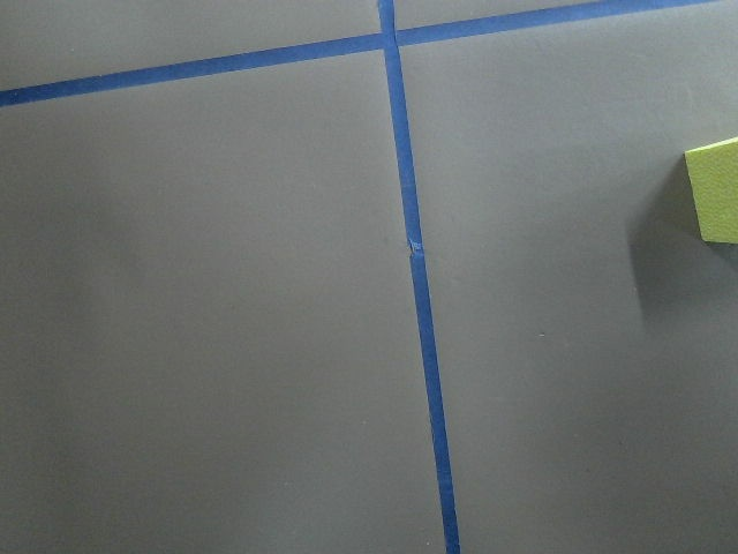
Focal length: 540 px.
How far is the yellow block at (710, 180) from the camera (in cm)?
34.0
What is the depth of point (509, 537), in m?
0.37
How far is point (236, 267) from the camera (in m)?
0.36
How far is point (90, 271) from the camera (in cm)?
35.7
